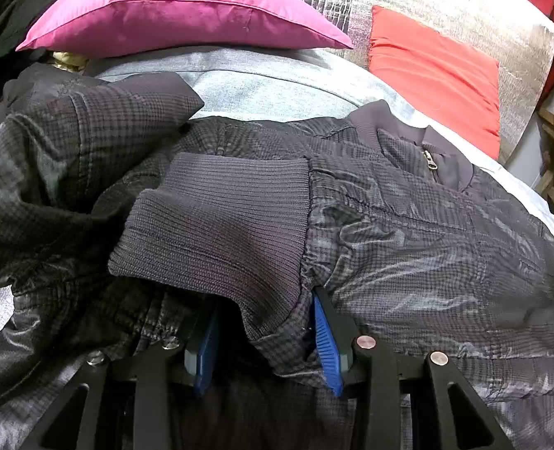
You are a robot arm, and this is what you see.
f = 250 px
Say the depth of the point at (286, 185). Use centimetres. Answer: 12.9 centimetres.
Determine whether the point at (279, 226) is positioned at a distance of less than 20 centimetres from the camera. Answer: Yes.
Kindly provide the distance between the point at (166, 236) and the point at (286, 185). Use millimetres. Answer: 65 millimetres.
